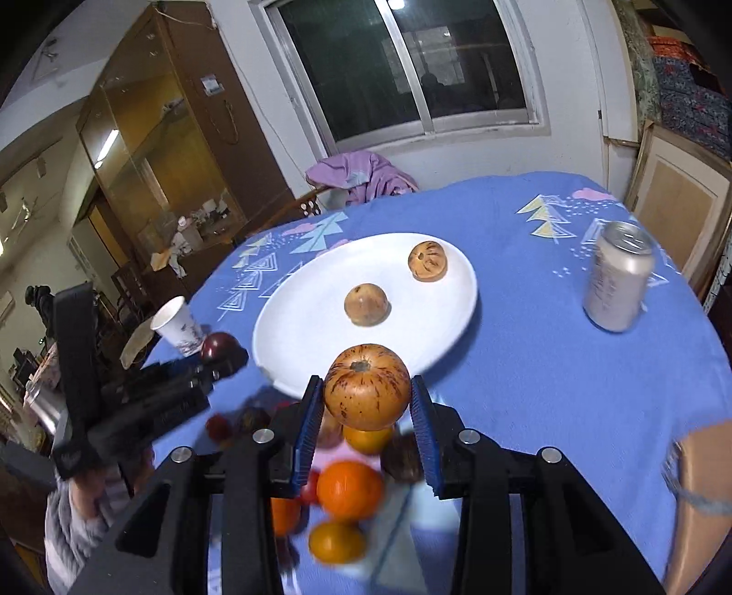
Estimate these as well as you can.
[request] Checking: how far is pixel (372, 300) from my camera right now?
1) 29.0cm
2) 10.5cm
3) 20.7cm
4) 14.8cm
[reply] 1)
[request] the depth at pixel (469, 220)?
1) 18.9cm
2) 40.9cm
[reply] 2)
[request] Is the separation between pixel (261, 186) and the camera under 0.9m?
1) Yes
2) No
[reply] 2)
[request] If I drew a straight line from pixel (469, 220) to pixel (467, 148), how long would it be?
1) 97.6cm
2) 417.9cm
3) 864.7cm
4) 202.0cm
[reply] 1)
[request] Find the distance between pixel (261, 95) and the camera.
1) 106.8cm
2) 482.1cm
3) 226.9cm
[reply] 1)
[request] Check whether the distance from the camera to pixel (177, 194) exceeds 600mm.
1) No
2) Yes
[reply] 2)
